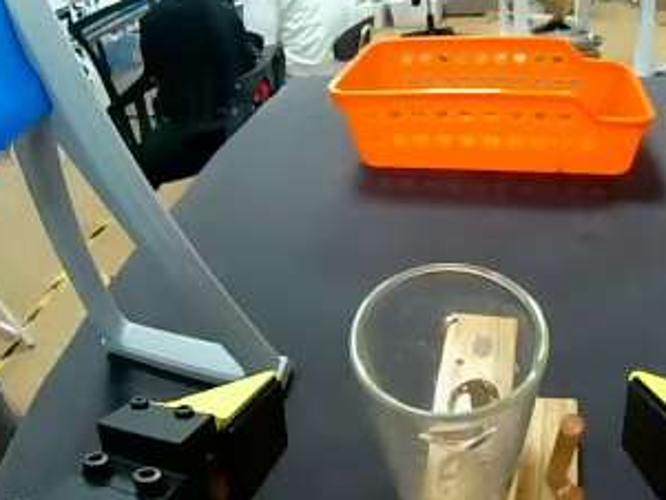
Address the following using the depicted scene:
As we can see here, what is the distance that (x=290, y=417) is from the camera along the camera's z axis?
280 mm

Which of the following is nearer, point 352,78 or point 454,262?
point 454,262

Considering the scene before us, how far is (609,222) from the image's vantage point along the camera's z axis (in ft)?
1.092

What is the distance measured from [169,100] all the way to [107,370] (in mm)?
1057

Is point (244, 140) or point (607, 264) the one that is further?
point (244, 140)

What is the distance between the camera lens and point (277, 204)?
0.451 meters

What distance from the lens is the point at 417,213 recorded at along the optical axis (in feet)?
1.303

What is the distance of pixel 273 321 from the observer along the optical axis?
34.2 cm

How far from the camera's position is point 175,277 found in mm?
237

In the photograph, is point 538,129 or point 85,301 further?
point 538,129

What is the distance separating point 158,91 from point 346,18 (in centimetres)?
68.2

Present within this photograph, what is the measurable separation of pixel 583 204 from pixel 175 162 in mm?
1125

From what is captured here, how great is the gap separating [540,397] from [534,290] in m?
0.086

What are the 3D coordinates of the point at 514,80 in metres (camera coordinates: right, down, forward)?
(0.195, -0.187, 0.465)

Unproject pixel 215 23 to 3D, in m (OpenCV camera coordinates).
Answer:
(-0.320, -0.545, 1.053)

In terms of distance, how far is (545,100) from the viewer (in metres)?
0.336

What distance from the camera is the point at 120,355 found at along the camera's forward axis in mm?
347

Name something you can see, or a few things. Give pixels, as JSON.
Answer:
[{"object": "glass test tube", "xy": [450, 430]}]
